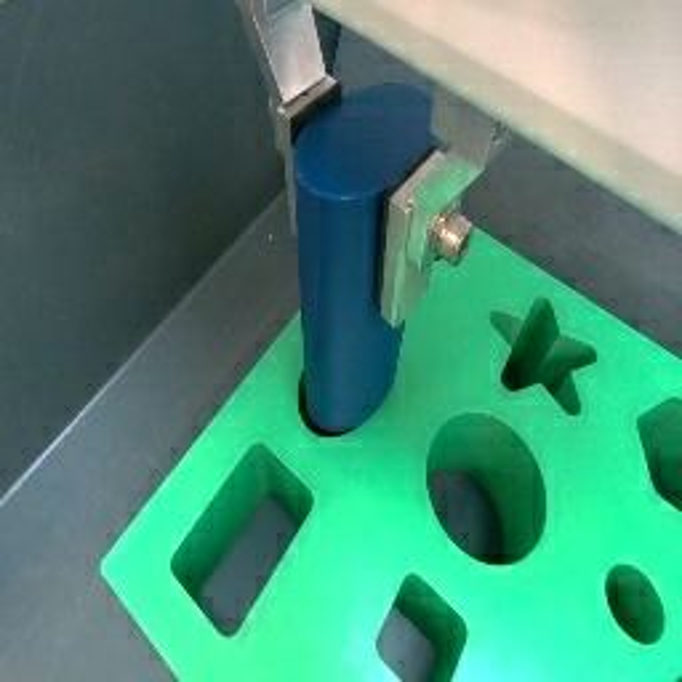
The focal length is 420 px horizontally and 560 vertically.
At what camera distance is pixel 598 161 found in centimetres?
6.7

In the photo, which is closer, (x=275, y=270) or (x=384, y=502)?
(x=384, y=502)

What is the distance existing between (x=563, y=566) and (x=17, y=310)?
0.270 meters

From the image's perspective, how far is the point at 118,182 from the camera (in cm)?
23.4

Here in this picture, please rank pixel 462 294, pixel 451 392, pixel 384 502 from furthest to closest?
pixel 462 294
pixel 451 392
pixel 384 502

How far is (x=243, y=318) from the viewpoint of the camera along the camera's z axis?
0.931 feet

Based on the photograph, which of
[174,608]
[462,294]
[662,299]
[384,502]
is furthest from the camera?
[662,299]

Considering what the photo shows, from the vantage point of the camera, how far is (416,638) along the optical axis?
0.656 ft

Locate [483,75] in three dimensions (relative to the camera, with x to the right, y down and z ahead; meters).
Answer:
(0.027, -0.036, 0.074)

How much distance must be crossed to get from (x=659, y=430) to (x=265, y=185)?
28.2cm

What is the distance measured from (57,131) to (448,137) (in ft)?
0.649

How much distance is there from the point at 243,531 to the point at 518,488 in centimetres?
14.3

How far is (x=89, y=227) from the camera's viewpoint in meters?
0.227

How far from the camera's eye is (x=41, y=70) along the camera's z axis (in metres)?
0.192

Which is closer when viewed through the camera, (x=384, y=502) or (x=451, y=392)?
(x=384, y=502)

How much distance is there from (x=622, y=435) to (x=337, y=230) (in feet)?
0.562

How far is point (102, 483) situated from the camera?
22.8cm

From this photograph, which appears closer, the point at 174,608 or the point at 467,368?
the point at 174,608

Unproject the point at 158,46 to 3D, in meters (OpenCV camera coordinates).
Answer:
(-0.099, -0.125, 0.232)

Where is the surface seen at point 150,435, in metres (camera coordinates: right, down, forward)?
(-0.107, 0.042, 0.242)

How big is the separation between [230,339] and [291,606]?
148mm

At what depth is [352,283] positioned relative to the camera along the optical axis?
129 mm

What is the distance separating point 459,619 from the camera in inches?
6.38
